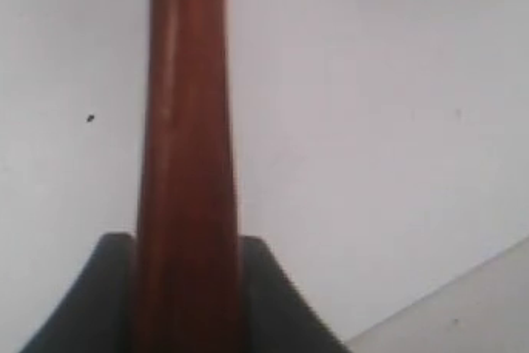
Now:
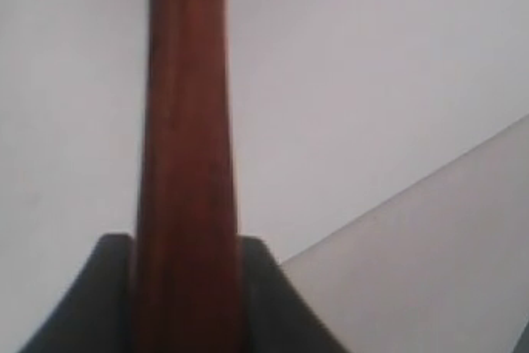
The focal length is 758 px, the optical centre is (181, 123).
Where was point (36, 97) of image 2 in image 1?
[264, 43]
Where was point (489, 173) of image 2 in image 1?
out of view
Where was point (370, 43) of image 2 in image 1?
out of view
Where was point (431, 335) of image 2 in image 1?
out of view
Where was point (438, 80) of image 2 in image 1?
out of view
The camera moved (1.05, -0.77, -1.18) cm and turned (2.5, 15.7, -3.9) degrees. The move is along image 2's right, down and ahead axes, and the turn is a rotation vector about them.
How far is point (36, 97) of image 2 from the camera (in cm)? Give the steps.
In image 1: (264, 43)
Lens distortion: small
With the camera's turn undone = (264, 43) rotated by (-2.5, -15.7, 3.9) degrees = (59, 75)
Disparity in x = 59 − 36 = 23 px
Pixels from centre = 59 − 181 = -122 px
Depth = (focal length × move right − pixels from centre × move ahead) ÷ disparity = (758 × 1.05 − (-122) × (-1.18)) ÷ 23 = (795.9 − 143.96) ÷ 23 = 651.94 ÷ 23 = 28.3 cm
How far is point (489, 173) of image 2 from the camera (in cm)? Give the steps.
In image 1: out of view, so can't triangulate
Estimated depth ≈ 58.7 cm
